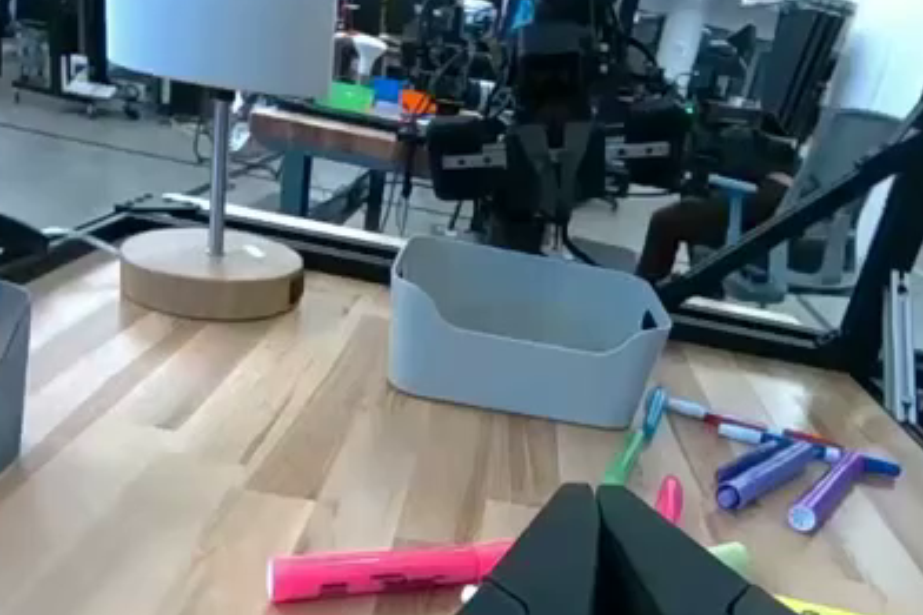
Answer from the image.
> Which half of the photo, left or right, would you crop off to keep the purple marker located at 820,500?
Left.
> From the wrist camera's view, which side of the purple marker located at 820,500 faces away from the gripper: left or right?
Right.
